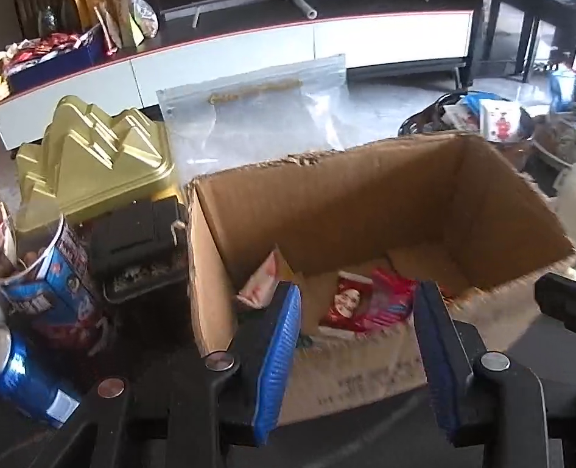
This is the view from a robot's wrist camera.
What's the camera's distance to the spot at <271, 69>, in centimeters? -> ~35.8 cm
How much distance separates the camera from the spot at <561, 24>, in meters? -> ~1.134 m
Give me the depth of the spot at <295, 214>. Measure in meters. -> ~0.311 m
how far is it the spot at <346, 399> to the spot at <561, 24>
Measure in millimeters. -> ~1781 mm
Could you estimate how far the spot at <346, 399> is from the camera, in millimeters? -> ~259 mm
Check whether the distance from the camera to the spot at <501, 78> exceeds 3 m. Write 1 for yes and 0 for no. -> 0
